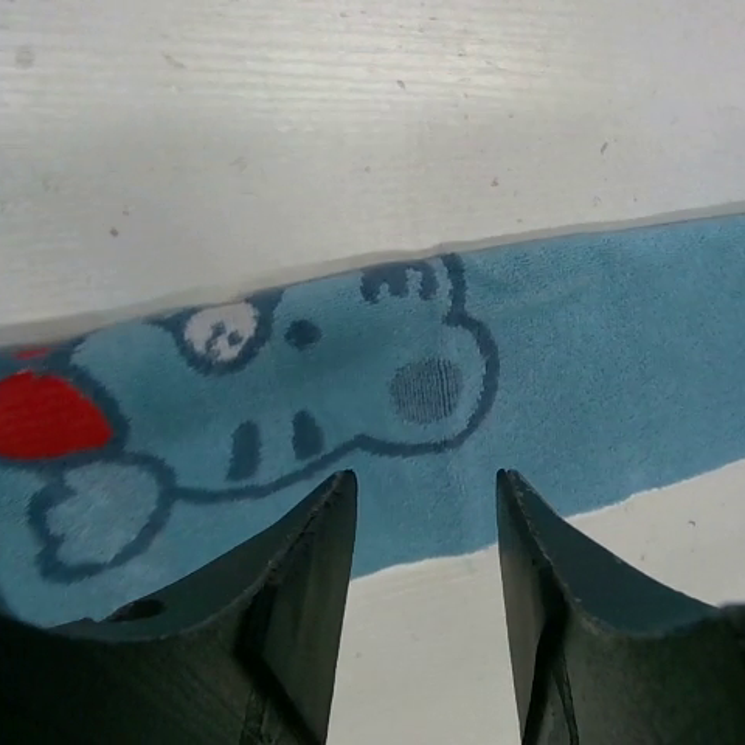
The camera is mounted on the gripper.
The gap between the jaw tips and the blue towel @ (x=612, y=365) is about 127mm.
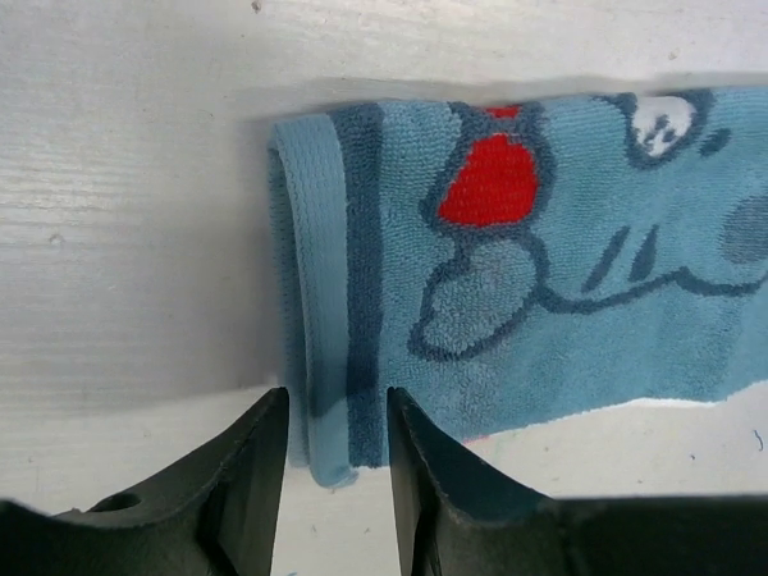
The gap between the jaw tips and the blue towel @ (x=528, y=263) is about 68mm.
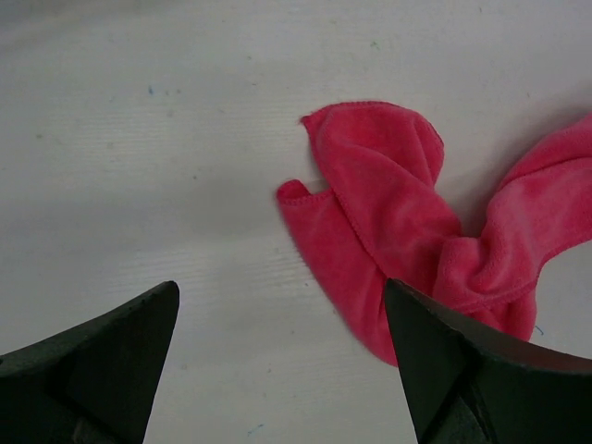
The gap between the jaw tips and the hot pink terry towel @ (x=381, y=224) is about 130mm.
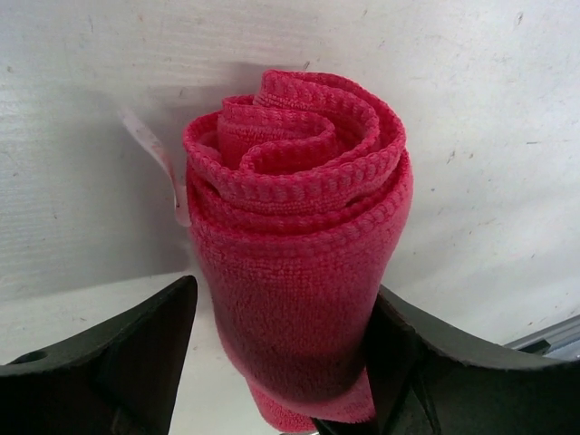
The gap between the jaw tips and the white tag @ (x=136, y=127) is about 78mm.
